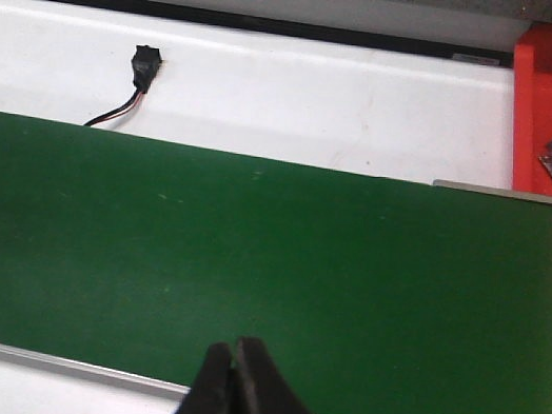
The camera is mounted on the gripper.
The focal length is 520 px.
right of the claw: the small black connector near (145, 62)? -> No
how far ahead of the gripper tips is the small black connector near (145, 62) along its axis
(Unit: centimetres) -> 36.4 centimeters
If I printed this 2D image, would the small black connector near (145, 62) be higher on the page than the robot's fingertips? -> Yes
